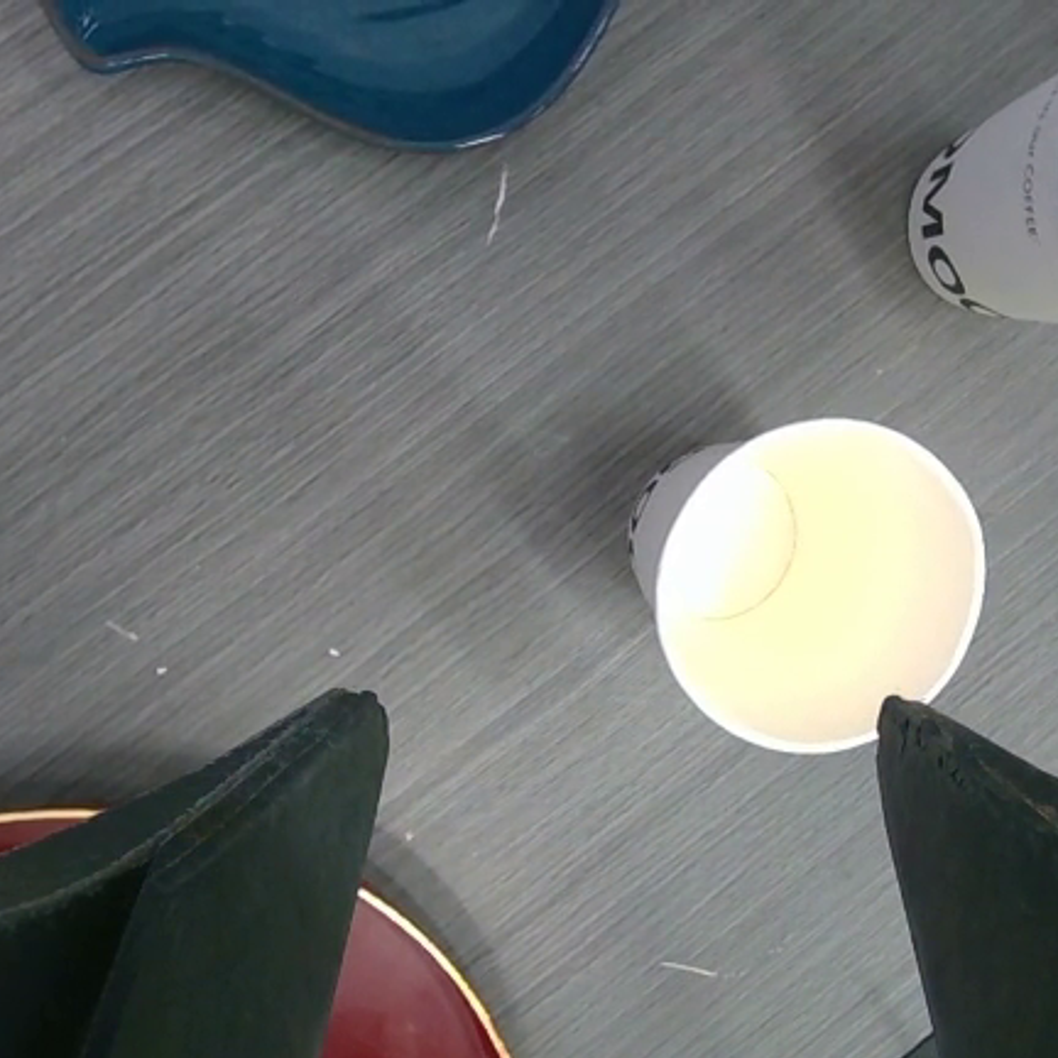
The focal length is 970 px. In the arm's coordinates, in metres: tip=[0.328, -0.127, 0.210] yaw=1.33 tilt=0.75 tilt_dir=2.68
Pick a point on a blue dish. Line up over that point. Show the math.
Blue dish: at (420, 74)
Where the gripper would land: (523, 561)
Offset right in the picture ≈ -0.031 m
Offset up in the picture ≈ 0.151 m
Picture right, in the arm's axes = (cos(yaw), sin(yaw)) = (cos(1.33), sin(1.33)) = (0.238, 0.971)
Picture up, in the arm's axes = (-sin(yaw), cos(yaw)) = (-0.971, 0.238)
Move = offset right × picture right + offset up × picture up = -0.031 × (0.238, 0.971) + 0.151 × (-0.971, 0.238) = (-0.154, 0.006) m
New position = tip + move = (0.328, -0.127) + (-0.154, 0.006) = (0.174, -0.121) m
Distance to move = √((-0.154)² + 0.006²) = 0.154 m
Lined up to begin with (within 0.02 m)? 0.154 ≥ 0.02, so no
